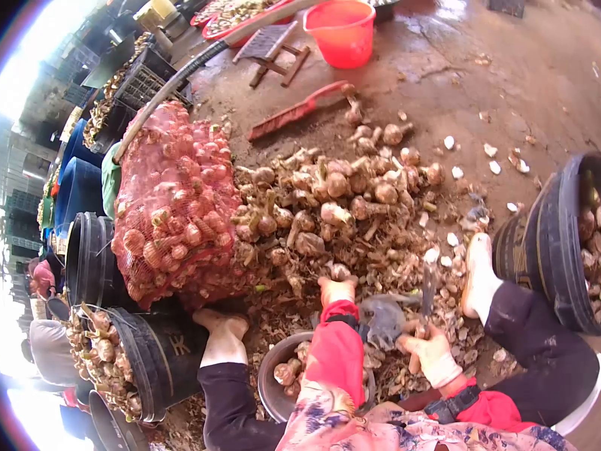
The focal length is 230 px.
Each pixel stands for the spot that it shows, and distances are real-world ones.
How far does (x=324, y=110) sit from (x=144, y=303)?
0.90 metres

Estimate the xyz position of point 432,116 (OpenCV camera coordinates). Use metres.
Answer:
(0.452, -0.392, 0.660)

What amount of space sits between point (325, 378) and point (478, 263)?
1.553 ft

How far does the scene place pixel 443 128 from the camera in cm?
63.8

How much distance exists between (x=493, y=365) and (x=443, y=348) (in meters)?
0.42

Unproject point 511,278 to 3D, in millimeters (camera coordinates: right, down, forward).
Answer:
(482, 122, 361)

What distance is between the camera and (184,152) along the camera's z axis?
618 millimetres

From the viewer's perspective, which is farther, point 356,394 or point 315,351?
point 315,351

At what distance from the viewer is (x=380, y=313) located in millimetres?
548

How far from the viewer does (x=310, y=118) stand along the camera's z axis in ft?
2.67

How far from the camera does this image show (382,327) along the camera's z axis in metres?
0.53

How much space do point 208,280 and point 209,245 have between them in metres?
0.16

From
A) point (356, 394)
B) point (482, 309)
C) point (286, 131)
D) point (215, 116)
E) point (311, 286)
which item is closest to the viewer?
point (356, 394)

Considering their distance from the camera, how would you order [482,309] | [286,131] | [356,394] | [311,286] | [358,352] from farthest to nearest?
[286,131] → [311,286] → [482,309] → [358,352] → [356,394]

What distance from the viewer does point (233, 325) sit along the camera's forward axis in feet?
2.19

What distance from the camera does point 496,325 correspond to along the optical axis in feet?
1.10

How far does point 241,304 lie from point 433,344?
0.61 metres

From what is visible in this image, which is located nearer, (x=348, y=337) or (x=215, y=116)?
(x=348, y=337)

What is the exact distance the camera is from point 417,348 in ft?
1.04

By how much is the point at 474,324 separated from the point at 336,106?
87.9 centimetres

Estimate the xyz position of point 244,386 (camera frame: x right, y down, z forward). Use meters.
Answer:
(-0.161, 0.417, 0.494)

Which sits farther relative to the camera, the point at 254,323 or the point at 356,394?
the point at 254,323

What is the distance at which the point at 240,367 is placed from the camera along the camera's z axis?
0.56 metres
